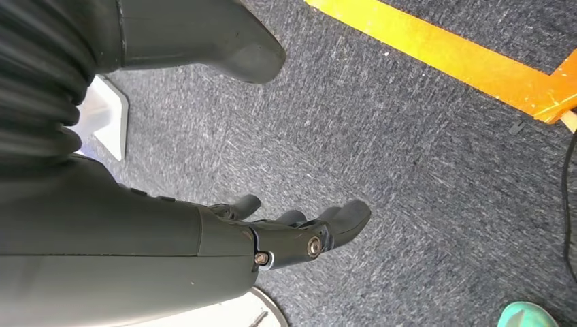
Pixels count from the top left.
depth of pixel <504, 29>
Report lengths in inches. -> 18.4in
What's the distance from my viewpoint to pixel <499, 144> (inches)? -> 20.3in
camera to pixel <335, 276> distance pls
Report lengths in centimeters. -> 80.6cm
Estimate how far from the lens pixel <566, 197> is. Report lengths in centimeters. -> 48.8cm
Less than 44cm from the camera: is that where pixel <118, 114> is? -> No
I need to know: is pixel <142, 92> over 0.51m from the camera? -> Yes
